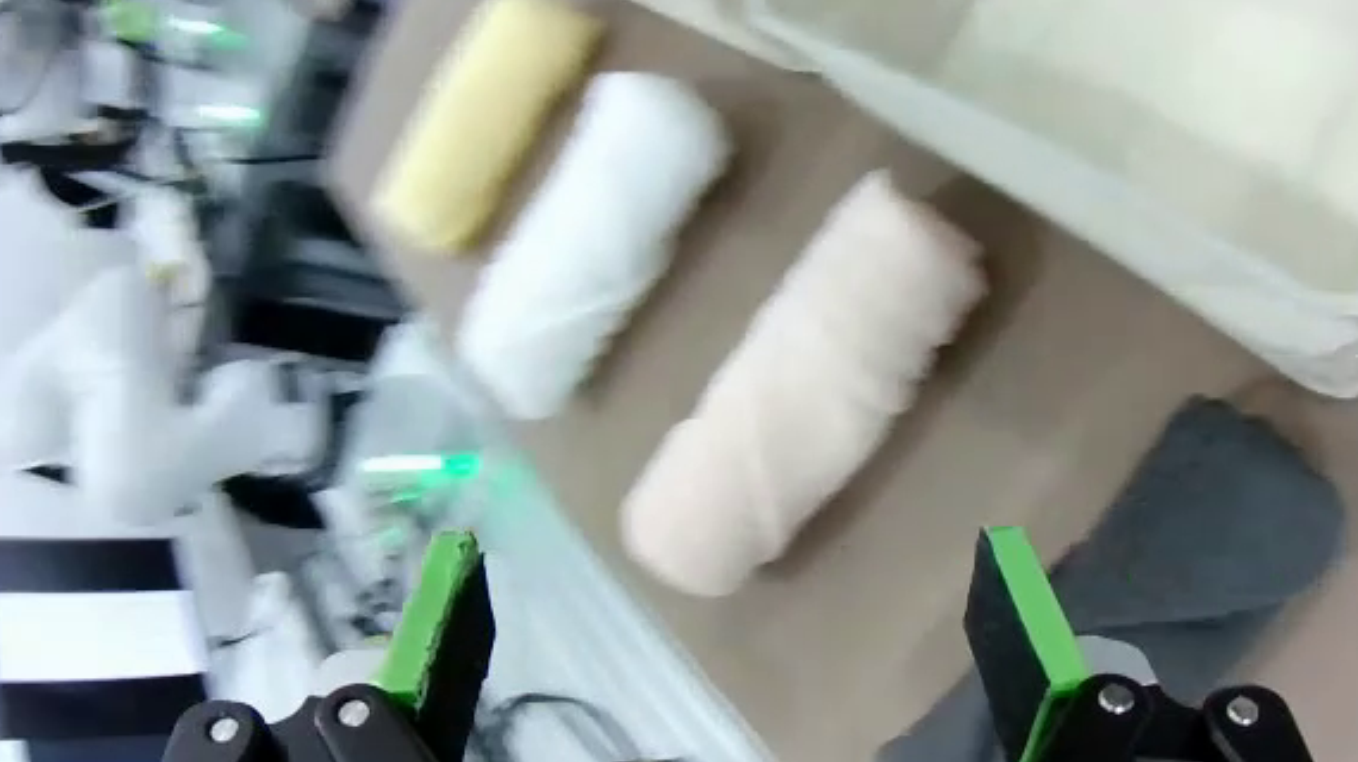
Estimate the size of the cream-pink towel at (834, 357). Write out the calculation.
Real span ≈ 21.2 cm
Endpoints: (668, 585), (938, 216)
Apparent span = √((938 − 668)² + (585 − 216)²) = 457 px
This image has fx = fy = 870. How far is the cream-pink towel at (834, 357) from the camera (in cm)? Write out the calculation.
Depth = focal length × real span ÷ apparent span = 870 × 21.2 ÷ 457 = 40.4 cm
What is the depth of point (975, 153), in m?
0.308
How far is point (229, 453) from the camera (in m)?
0.694
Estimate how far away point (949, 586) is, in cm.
37.7
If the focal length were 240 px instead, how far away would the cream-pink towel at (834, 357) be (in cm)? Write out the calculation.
Depth = focal length × real span ÷ apparent span = 240 × 21.2 ÷ 457 = 11.1 cm
